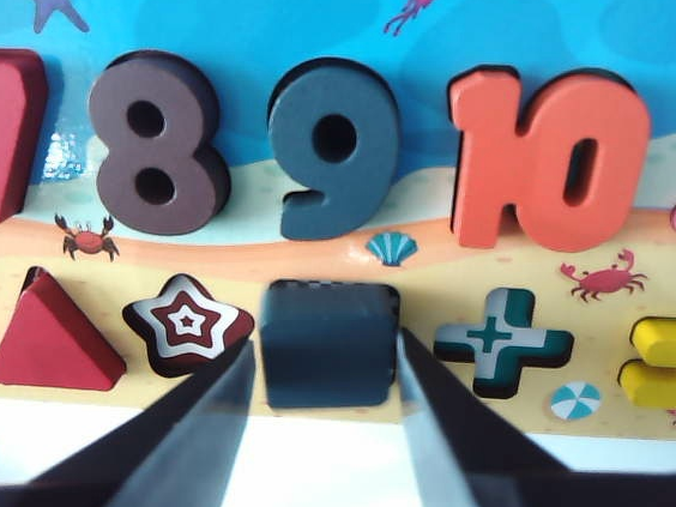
[request] Looking at this photo, what's the depth of the cube located at <329, 343>?
A) 13 centimeters
B) 6 centimeters
[reply] A
[request] Who's closer to the camera, the point at <438, 23> or the point at <581, 440>?
A) the point at <438, 23>
B) the point at <581, 440>
[reply] A
[request] i need the depth for the point at <446, 335>
A) 2 centimeters
B) 4 centimeters
C) 8 centimeters
D) 14 centimeters
[reply] D
